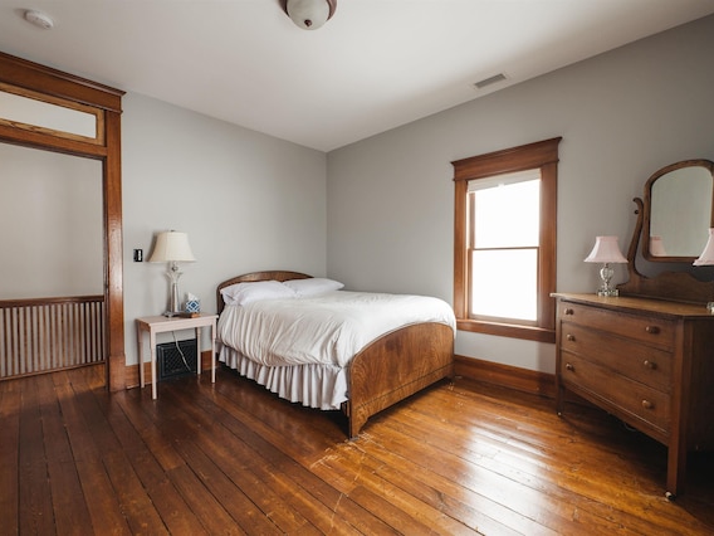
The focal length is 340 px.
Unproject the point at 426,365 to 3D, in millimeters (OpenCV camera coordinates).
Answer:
(607, 850, 2960)

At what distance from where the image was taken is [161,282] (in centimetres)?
337

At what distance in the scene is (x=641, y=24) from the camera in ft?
7.61

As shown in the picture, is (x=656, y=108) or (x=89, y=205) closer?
(x=656, y=108)

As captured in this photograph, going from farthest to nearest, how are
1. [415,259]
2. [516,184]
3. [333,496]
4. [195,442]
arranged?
[415,259], [516,184], [195,442], [333,496]

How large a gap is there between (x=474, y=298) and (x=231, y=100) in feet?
10.3

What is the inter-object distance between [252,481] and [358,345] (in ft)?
3.21

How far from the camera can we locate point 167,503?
161 cm

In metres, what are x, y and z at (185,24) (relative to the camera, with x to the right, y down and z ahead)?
(-1.15, -1.63, 2.26)

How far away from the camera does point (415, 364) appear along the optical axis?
9.25 feet

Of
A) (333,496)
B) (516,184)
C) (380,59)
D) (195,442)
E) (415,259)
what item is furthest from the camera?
(415,259)

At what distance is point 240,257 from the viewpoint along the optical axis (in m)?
3.98

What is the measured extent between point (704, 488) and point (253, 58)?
390 cm

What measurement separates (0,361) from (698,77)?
640cm

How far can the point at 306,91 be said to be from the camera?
317cm

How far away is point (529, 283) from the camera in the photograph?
3142mm

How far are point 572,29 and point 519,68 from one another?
1.63 ft

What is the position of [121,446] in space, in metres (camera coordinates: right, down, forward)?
(-1.48, 1.12, 2.12)

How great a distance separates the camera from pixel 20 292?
3.78 m

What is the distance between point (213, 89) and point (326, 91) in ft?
3.44

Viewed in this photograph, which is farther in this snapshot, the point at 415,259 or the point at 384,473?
the point at 415,259

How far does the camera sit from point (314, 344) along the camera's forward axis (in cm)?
241

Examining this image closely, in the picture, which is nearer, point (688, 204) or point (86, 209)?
point (688, 204)
